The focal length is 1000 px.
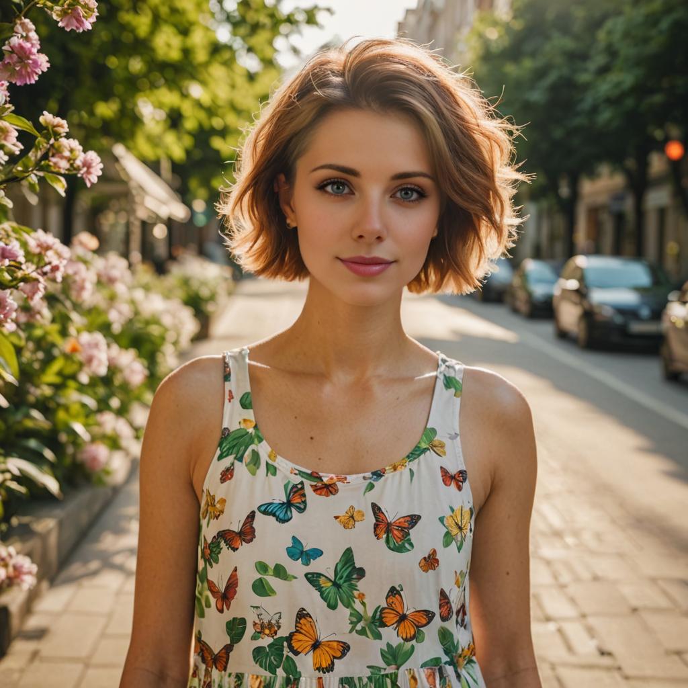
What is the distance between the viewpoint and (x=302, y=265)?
2277 mm

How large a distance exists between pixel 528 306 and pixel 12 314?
2315cm

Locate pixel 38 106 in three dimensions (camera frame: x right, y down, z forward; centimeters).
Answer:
(-244, -190, 802)

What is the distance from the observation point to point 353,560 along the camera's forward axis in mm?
1787

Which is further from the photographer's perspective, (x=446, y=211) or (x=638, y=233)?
(x=638, y=233)

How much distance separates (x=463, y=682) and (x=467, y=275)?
2.87 ft

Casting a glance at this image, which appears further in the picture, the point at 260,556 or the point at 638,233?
the point at 638,233

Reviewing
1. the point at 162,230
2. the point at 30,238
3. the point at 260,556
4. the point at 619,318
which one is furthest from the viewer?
the point at 162,230

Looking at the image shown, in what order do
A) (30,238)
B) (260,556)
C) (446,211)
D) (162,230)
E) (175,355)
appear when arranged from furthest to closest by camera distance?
(162,230)
(175,355)
(30,238)
(446,211)
(260,556)

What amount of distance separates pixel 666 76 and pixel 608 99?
6.64 feet

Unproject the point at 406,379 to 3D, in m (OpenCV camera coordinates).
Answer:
(0.12, 0.07, 2.02)

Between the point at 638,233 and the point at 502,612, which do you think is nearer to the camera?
the point at 502,612

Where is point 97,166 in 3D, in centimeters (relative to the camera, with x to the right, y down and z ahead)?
(-55, -40, 224)

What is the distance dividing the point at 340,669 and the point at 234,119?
1013cm

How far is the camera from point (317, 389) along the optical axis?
6.44 feet

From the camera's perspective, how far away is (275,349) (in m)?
2.04

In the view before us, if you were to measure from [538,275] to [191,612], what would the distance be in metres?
24.6

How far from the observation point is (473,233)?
2.17m

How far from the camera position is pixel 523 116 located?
30.3 metres

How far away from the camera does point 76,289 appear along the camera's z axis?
18.7 feet

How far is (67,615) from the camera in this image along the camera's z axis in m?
4.73

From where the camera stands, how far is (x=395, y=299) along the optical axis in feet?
6.59

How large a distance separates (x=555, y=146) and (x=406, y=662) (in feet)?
97.3
